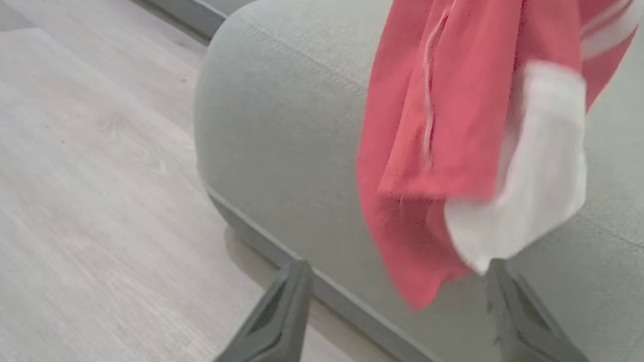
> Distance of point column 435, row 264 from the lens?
~32.5 cm.
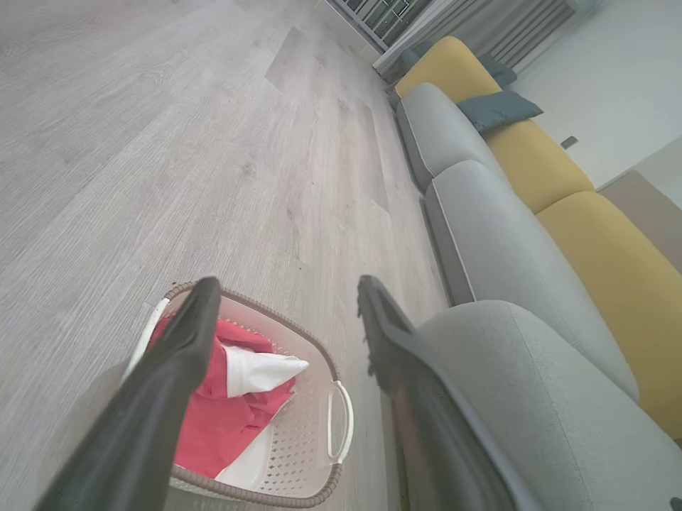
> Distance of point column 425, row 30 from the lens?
~365.5 cm.
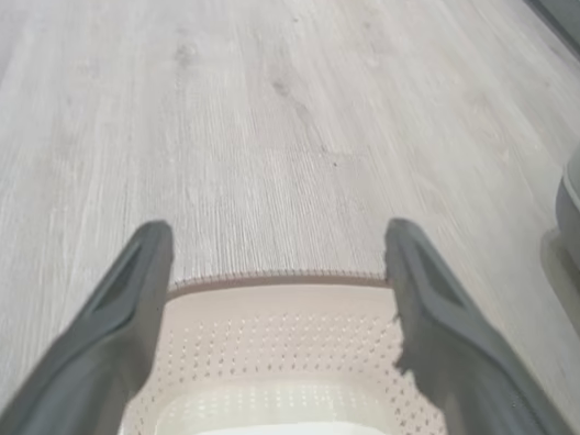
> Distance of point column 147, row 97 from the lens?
~83.6 cm.
